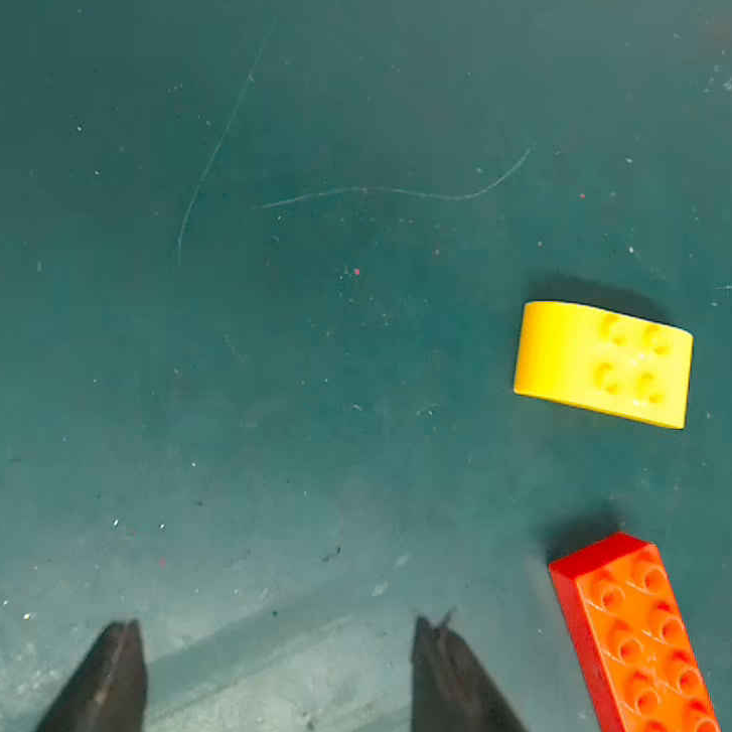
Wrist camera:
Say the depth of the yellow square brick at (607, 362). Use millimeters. 233 mm
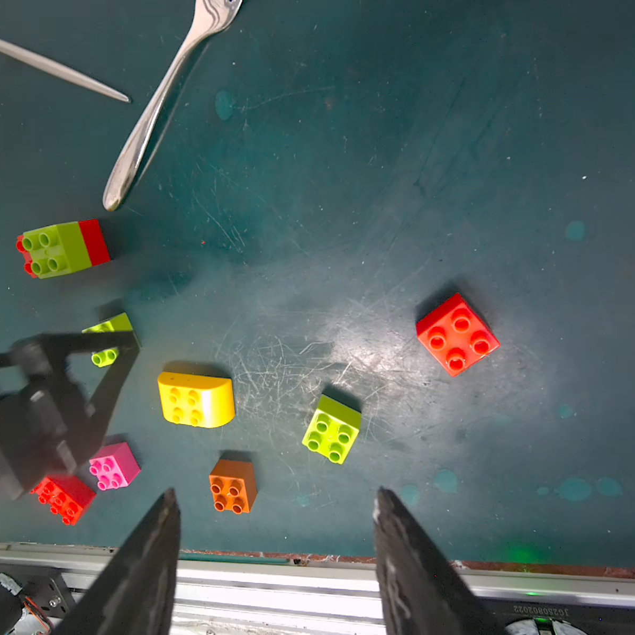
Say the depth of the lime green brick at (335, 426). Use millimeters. 242 mm
